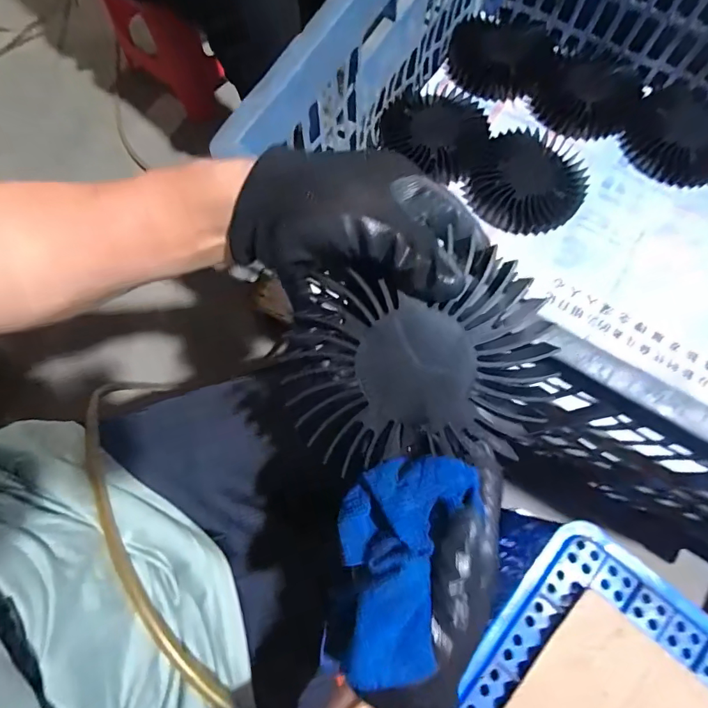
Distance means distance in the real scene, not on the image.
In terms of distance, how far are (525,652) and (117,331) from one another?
86.2 cm

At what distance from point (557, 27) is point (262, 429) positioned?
76.4 centimetres

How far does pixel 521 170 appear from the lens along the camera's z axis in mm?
634

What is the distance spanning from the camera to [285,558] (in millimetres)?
416

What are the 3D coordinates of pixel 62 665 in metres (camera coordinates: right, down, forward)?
(-0.185, 0.198, 0.285)

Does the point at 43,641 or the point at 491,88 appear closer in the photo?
the point at 43,641

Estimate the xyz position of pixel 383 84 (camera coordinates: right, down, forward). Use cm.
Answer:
(3.8, -35.6, 59.4)

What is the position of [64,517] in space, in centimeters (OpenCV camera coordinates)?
(-22.9, 13.0, 35.6)

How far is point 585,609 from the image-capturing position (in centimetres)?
53.5

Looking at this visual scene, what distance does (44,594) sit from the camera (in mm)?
303

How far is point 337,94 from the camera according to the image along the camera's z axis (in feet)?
1.628

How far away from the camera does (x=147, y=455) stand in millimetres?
421

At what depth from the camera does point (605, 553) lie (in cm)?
55.4

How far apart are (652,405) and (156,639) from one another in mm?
405

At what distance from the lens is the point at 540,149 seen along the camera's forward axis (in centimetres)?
64.8

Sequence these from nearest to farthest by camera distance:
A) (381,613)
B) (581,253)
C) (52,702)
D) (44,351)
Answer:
(381,613) → (52,702) → (581,253) → (44,351)

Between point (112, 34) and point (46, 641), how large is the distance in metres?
1.217

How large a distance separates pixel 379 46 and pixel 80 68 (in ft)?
2.968

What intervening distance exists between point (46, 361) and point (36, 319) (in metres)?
0.681

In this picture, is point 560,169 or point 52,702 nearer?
point 52,702

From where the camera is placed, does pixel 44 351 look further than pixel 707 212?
Yes

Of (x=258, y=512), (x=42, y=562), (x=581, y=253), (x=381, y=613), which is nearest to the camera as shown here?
(x=381, y=613)

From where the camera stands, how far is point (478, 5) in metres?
0.717
